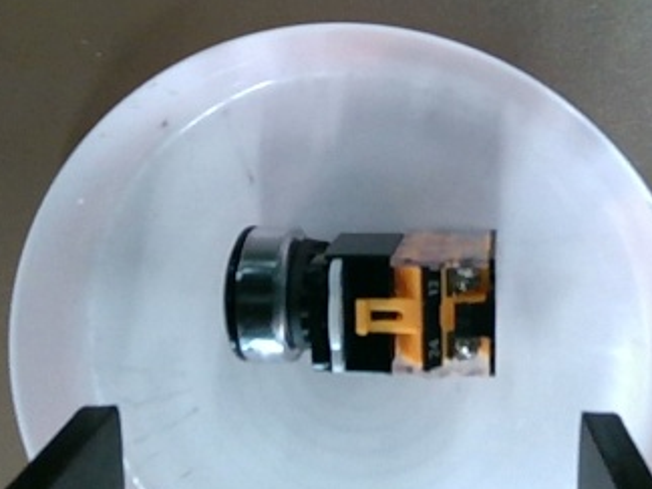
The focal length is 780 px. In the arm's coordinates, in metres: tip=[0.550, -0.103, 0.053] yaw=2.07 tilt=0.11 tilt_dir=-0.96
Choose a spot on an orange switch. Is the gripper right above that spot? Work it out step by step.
Orange switch: pixel (365, 304)
Spot straight below the gripper: (392, 332)
Error right in the image ≈ -0.002 m
Error up in the image ≈ 0.020 m
Image right, in the arm's axes = (cos(yaw), sin(yaw)) = (cos(2.07), sin(2.07)) = (-0.479, 0.878)
Image up, in the arm's axes = (-sin(yaw), cos(yaw)) = (-0.878, -0.479)
Move = error right · image right + error up · image up = -0.002 · (-0.479, 0.878) + 0.020 · (-0.878, -0.479) = (-0.017, -0.011) m
Target = tip + move = (0.550, -0.103) + (-0.017, -0.011) = (0.533, -0.114) m
Distance to move = √((-0.017)² + (-0.011)²) = 0.02025 m
Lined up (within 0.02 m)? 0.02025 ≥ 0.02, so no
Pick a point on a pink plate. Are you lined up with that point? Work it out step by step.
Pink plate: pixel (164, 206)
Spot straight below the gripper: (392, 332)
Error right in the image ≈ -0.063 m
Error up in the image ≈ 0.037 m
Image right, in the arm's axes = (cos(yaw), sin(yaw)) = (cos(2.07), sin(2.07)) = (-0.479, 0.878)
Image up, in the arm's axes = (-sin(yaw), cos(yaw)) = (-0.878, -0.479)
Move = error right · image right + error up · image up = -0.063 · (-0.479, 0.878) + 0.037 · (-0.878, -0.479) = (-0.002, -0.073) m
Target = tip + move = (0.550, -0.103) + (-0.002, -0.073) = (0.548, -0.176) m
Distance to move = √((-0.002)² + (-0.073)²) = 0.073 m
Lined up (within 0.02 m)? 0.073 ≥ 0.02, so no
